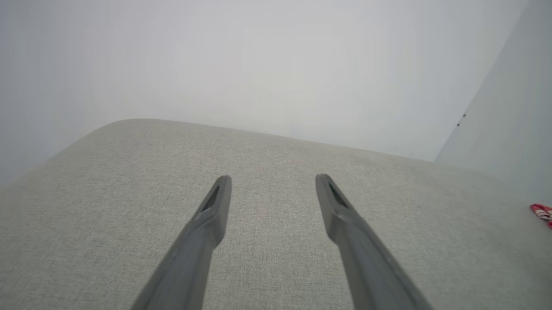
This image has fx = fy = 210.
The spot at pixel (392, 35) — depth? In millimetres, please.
586 mm
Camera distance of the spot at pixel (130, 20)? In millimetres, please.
519 mm
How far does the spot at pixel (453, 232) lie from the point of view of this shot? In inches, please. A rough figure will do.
12 in
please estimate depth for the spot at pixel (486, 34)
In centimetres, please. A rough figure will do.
60 cm
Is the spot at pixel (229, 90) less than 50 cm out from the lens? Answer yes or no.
No
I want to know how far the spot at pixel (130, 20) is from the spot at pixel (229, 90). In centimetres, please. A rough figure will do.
29 cm
